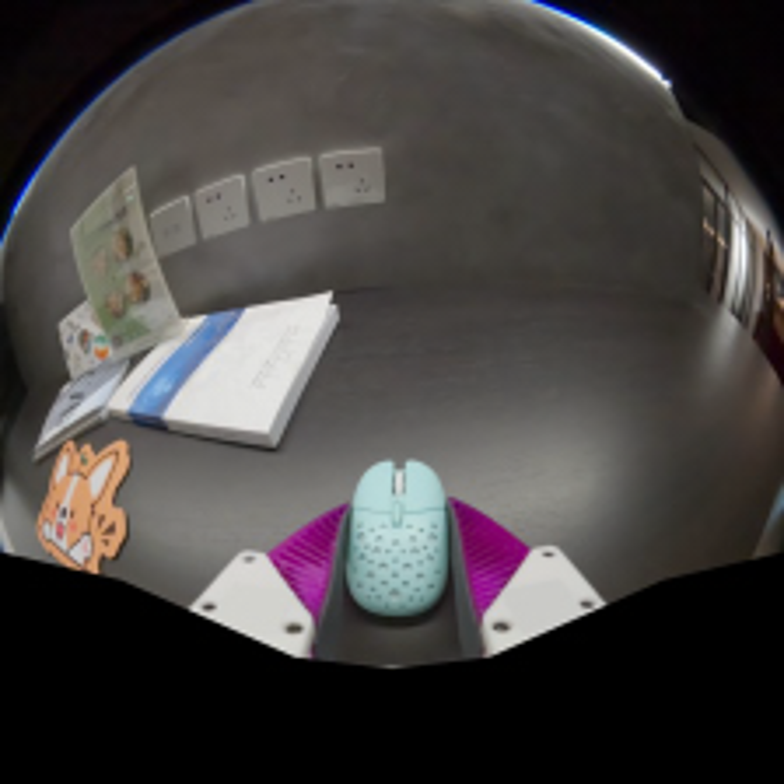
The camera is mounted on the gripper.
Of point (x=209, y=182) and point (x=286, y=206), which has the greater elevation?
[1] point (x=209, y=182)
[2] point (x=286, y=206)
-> [1]
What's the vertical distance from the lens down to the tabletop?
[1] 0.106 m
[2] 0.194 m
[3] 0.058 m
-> [2]
